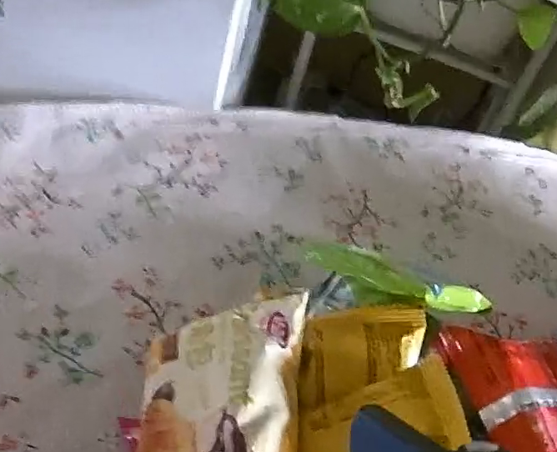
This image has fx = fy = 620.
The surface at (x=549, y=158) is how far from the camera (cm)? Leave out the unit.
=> 50.0
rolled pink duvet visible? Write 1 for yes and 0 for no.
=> 0
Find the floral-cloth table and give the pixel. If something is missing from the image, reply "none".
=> (x=80, y=238)
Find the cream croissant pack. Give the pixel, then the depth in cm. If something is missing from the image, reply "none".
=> (x=218, y=436), 20.4 cm
